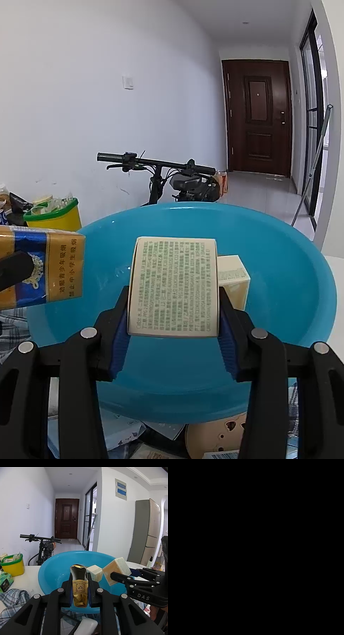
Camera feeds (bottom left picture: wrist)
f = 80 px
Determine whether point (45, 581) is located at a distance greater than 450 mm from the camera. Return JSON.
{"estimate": false}

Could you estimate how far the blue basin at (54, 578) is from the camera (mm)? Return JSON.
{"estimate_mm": 291}

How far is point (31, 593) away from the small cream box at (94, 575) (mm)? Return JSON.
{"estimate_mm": 272}

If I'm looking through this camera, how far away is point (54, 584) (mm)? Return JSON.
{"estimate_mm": 264}

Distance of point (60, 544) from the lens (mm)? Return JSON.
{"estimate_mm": 3306}

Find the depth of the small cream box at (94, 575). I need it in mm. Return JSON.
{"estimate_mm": 307}

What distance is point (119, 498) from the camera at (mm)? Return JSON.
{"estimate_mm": 1315}

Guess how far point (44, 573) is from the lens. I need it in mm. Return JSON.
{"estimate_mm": 232}

